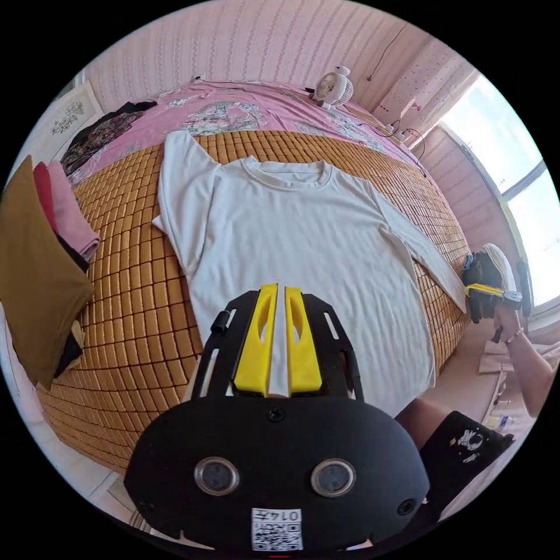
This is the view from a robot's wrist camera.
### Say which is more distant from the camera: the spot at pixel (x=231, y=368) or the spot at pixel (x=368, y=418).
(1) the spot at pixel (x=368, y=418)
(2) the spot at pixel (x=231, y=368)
(2)

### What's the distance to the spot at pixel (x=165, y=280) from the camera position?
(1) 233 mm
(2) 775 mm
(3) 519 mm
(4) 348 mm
(1)

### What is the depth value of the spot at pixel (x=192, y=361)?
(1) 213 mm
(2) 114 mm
(1)

